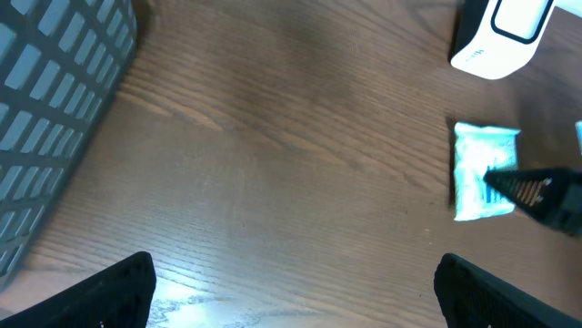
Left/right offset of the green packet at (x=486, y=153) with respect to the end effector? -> Right by 27.0 centimeters.
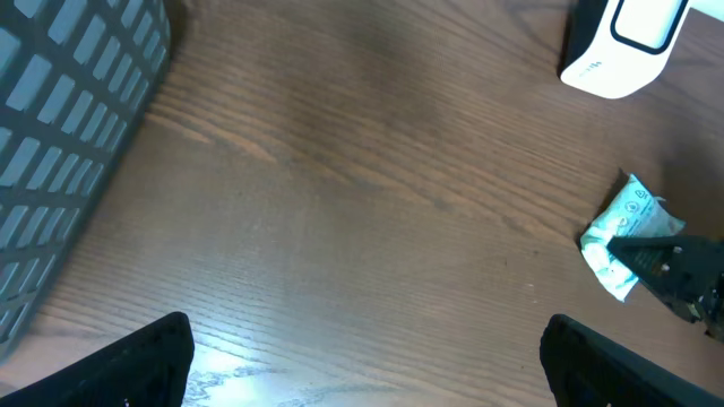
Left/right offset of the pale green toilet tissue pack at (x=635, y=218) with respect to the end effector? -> Right by 30.0 centimeters.
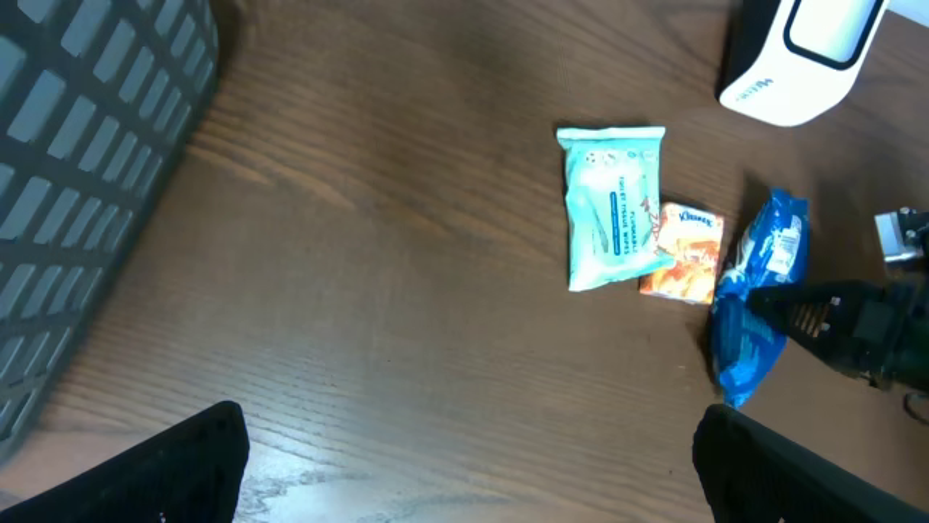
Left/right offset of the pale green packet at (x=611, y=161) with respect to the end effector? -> Right by 11.2 centimeters.
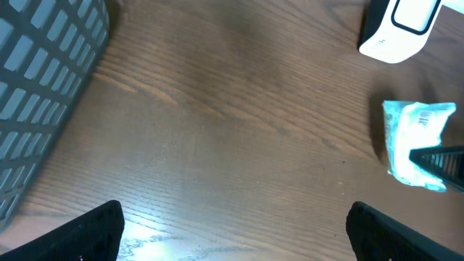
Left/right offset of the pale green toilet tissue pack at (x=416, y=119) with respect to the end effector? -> Right by 27.4 centimeters.
